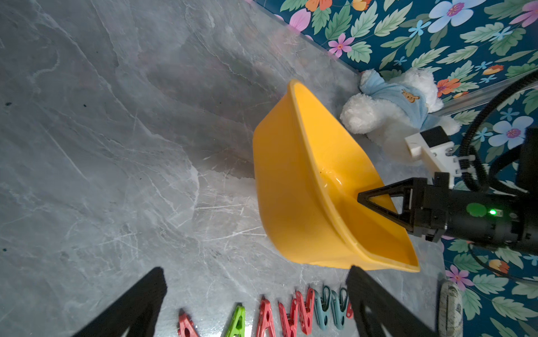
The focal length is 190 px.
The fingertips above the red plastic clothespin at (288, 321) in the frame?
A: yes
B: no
A
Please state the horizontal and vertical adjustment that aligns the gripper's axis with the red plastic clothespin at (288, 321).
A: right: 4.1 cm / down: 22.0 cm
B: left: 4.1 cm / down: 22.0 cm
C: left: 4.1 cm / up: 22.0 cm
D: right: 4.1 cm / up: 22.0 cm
A
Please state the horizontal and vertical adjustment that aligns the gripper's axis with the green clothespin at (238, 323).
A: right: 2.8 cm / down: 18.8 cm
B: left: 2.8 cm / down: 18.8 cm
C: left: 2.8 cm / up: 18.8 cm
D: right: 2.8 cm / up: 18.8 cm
B
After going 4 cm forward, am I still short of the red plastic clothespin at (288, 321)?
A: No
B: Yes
B
